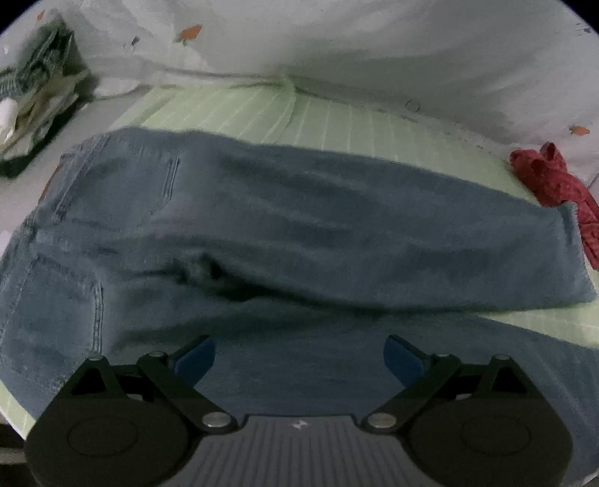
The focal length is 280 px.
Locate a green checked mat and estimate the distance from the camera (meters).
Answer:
(337, 124), 0.419 meters

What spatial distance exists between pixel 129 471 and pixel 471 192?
47.7cm

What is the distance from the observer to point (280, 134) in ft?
1.259

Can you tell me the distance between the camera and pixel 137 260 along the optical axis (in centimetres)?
23.4

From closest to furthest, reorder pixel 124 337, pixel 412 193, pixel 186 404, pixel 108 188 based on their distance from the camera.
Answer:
pixel 186 404
pixel 124 337
pixel 108 188
pixel 412 193

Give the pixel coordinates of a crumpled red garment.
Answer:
(554,180)

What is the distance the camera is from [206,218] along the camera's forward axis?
0.942 ft

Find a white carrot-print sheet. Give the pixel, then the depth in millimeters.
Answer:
(337, 45), 360 millimeters

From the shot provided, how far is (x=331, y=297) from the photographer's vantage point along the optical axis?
0.788 feet

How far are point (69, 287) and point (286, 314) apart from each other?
0.766 ft

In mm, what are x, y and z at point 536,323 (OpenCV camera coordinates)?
(311, 72, 267)

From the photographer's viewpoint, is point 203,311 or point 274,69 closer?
point 203,311

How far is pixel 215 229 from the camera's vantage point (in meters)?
0.281

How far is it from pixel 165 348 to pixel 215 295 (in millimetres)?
66

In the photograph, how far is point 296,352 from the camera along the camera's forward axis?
0.228 metres

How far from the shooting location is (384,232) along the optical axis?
302 millimetres

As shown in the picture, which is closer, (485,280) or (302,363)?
(302,363)

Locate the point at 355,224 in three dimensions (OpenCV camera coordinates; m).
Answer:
(0.059, -0.050, 0.305)

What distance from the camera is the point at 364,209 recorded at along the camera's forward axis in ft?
1.042

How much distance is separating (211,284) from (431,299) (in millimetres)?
212
